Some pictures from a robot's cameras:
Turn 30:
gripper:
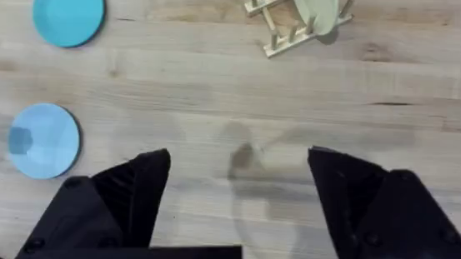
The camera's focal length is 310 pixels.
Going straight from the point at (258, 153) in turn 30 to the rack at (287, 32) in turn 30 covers 0.178 m.
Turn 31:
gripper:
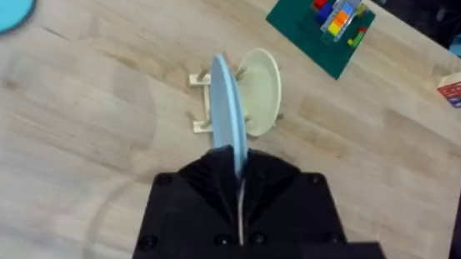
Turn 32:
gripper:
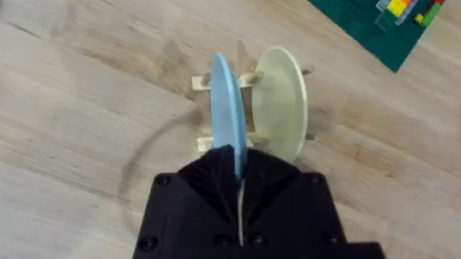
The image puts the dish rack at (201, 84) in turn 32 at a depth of 0.335 m.
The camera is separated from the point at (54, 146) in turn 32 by 0.330 m.
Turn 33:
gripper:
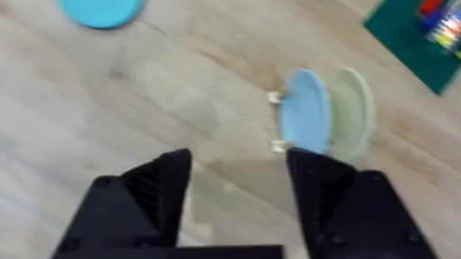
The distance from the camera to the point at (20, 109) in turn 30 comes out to 0.482 m.
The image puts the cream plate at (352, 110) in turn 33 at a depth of 0.362 m.
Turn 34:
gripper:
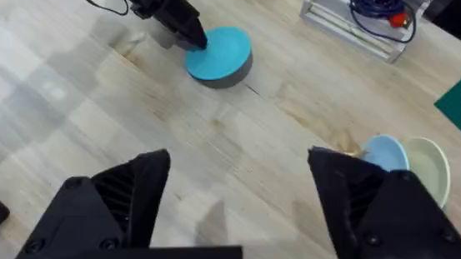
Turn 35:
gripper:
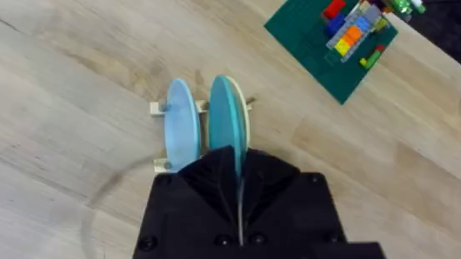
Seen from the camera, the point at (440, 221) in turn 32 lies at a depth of 0.398 m.
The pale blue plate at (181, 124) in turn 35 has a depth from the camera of 0.314 m.
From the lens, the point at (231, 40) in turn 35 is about 0.408 m away.
